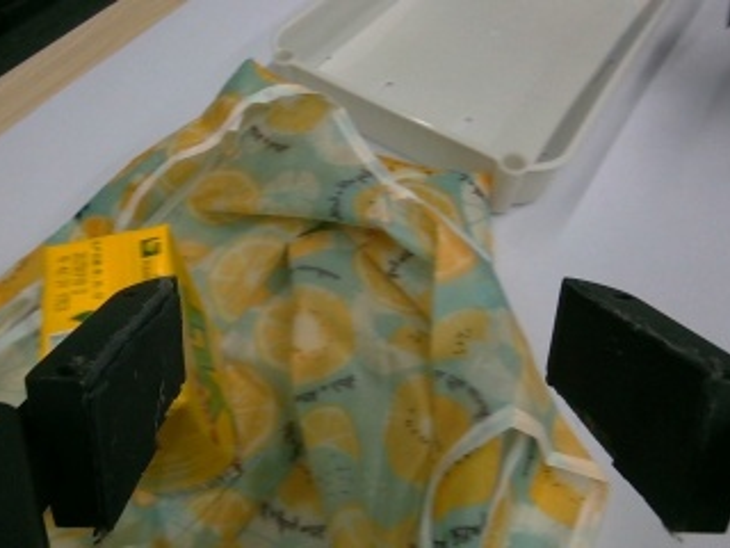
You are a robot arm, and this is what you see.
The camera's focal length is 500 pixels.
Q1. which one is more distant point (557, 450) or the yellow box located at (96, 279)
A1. Point (557, 450)

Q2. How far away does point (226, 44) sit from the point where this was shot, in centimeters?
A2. 38.5 centimeters

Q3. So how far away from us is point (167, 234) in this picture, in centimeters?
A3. 15.7 centimeters

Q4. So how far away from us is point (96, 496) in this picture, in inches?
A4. 2.5 inches

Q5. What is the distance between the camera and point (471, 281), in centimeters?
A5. 21.5 centimeters

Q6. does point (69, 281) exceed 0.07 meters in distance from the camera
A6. Yes

